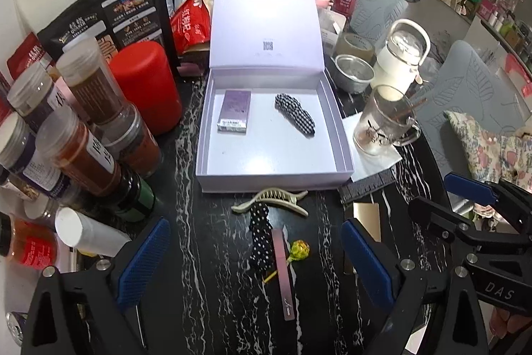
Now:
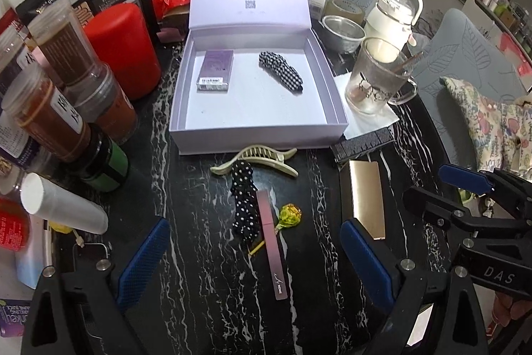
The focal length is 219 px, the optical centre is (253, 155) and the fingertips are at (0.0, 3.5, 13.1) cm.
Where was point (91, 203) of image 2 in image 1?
[118, 232]
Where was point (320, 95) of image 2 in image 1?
[331, 138]
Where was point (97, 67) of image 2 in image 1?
[125, 109]
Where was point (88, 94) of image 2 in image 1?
[118, 135]
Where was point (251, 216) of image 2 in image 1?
[267, 251]
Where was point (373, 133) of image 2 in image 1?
[376, 175]
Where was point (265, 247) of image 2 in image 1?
[277, 276]
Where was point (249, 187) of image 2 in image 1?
[265, 226]
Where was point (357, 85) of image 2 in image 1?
[364, 128]
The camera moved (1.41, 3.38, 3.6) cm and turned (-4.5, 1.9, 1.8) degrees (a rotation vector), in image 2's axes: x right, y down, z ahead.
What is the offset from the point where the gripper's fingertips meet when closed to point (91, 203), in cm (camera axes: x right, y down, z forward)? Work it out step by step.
Match in image 1: (118, 232)
Lens distortion: too large to triangulate
Depth by eye ≈ 22.4 cm
Right of the camera ≈ -21.0 cm
Down from the camera ≈ 6.2 cm
Offset = (right, down, depth) − fingertips = (-21.0, 6.2, 22.4) − (0.0, 3.5, 13.1) = (-21.0, 2.7, 9.3) cm
Would closing now pinch that exact spot? no
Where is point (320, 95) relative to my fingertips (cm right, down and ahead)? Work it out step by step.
Match in image 1: (331, 138)
Lens distortion: too large to triangulate
Depth by eye ≈ 33.2 cm
Right of the camera ≈ 10.9 cm
Down from the camera ≈ -9.8 cm
Offset = (right, down, depth) − fingertips = (10.9, -9.8, 33.2) − (0.0, 3.5, 13.1) = (10.9, -13.3, 20.1) cm
Would closing now pinch that exact spot? no
